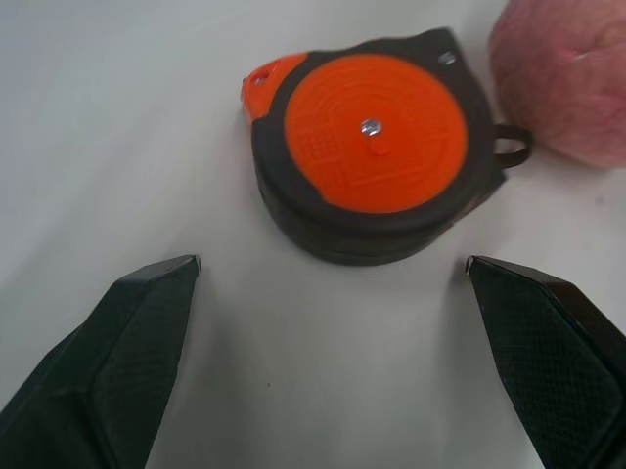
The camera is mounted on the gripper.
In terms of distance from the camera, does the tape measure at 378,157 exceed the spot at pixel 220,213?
no
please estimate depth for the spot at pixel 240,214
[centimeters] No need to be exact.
11 cm
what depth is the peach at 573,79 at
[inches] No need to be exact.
3 in
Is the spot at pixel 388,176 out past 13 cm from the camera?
no
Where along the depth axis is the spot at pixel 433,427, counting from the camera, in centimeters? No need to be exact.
9 cm
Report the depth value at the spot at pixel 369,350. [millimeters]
98 mm
